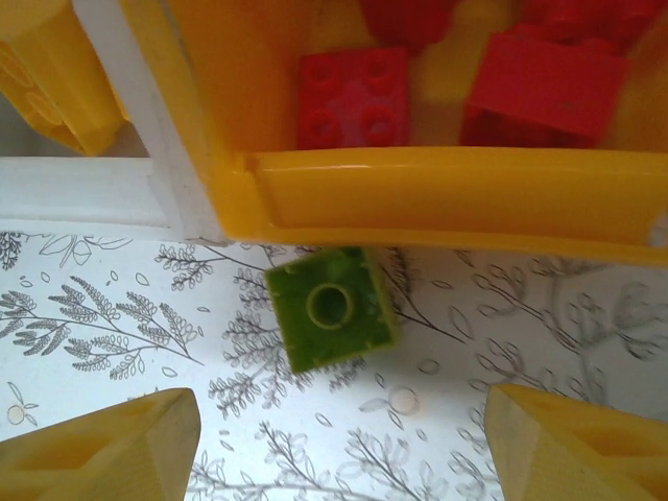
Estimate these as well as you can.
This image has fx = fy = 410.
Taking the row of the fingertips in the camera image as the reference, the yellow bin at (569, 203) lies above it.
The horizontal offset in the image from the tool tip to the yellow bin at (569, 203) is 49 mm to the right.
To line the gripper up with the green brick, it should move 2 mm to the left and 5 mm up.
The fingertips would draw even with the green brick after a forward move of 33 mm.
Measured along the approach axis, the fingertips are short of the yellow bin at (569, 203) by 14 mm.
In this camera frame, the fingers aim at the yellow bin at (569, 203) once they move up.
